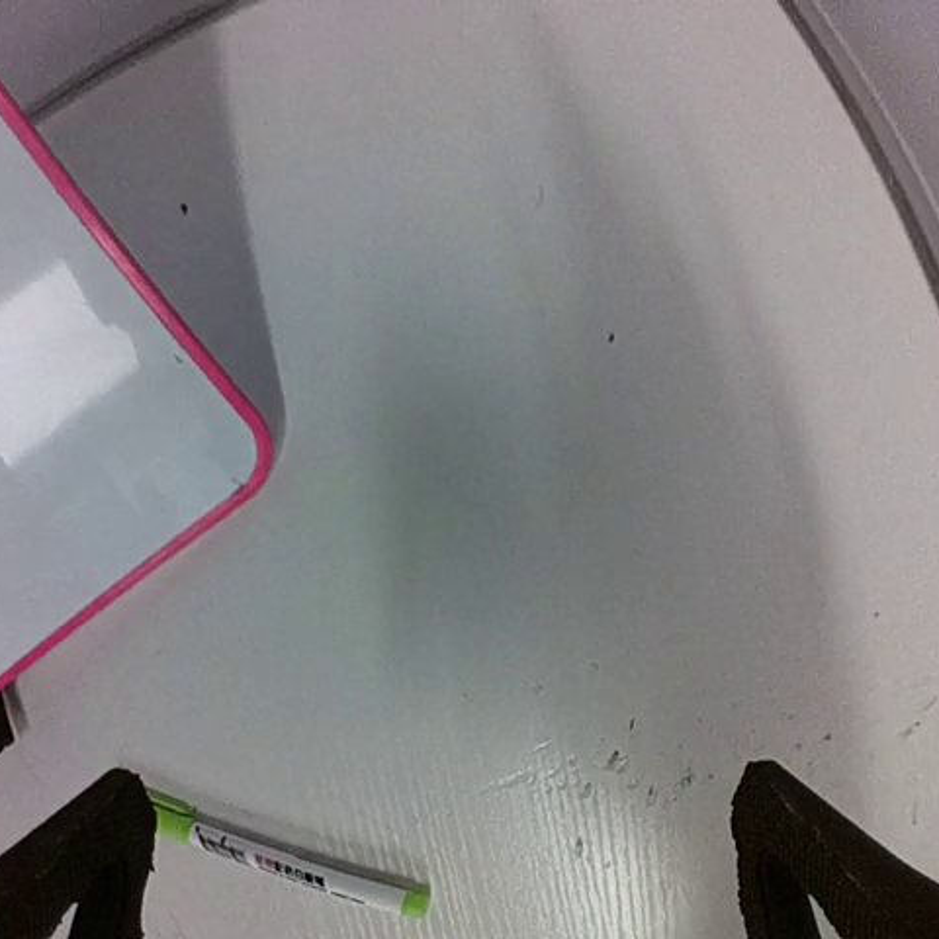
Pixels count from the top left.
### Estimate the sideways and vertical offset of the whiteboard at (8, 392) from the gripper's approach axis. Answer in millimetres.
Left by 151 mm, up by 24 mm

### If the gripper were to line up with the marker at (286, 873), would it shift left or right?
Left

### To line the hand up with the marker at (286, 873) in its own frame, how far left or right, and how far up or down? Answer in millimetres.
Left by 64 mm, down by 157 mm

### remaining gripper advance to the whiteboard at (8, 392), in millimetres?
Approx. 128 mm

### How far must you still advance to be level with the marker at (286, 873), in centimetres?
Approx. 7.4 cm

